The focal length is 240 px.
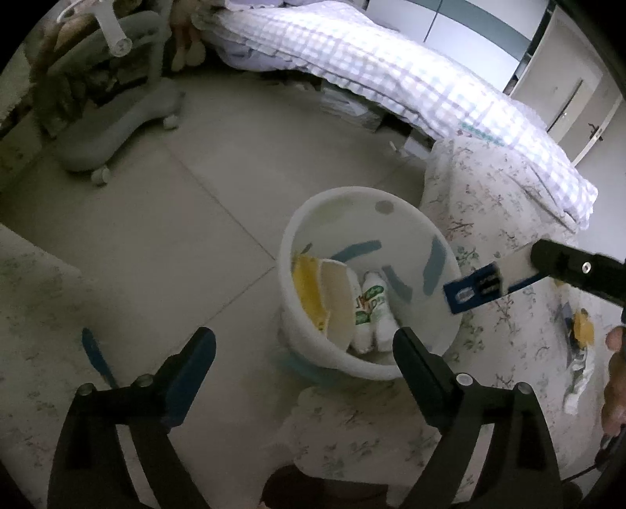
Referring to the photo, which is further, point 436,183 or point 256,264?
point 256,264

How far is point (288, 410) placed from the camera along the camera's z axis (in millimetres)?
399

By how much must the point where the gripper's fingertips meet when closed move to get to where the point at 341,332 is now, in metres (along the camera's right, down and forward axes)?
(0.041, 0.045, 0.144)

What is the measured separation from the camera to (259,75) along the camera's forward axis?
906 millimetres

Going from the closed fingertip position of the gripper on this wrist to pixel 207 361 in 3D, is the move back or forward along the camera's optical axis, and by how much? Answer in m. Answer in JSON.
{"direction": "back", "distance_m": 0.040}

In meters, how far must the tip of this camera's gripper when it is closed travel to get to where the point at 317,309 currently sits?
0.141

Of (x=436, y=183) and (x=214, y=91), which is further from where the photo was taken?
(x=214, y=91)

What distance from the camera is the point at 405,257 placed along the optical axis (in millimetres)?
283

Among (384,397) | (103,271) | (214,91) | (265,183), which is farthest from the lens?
(214,91)

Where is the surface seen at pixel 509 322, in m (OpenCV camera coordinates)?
(0.222, 0.064, 0.188)

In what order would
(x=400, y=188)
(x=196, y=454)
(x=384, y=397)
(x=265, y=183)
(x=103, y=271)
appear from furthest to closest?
(x=400, y=188) → (x=265, y=183) → (x=103, y=271) → (x=196, y=454) → (x=384, y=397)

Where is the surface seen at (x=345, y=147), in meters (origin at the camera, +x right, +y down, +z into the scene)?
(0.136, -0.406, 0.766)

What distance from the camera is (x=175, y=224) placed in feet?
1.716

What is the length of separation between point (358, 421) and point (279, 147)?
0.745m

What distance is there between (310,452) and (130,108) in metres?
1.064

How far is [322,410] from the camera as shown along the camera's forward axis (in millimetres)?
255

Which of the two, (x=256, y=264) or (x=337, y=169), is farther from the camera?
(x=337, y=169)

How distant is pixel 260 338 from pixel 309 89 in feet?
3.413

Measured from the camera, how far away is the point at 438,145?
457mm

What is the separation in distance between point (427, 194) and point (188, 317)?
0.548 metres

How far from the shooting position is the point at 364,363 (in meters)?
0.160

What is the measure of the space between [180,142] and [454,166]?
2.574 ft

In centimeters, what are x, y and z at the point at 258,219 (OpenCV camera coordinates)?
(-11.7, -10.7, 56.9)

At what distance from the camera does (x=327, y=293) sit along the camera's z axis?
276 mm

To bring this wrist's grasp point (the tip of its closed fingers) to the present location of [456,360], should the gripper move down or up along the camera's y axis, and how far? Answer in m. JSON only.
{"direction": "down", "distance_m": 0.050}

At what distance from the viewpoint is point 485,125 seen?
0.377 metres

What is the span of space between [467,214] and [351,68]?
0.544m
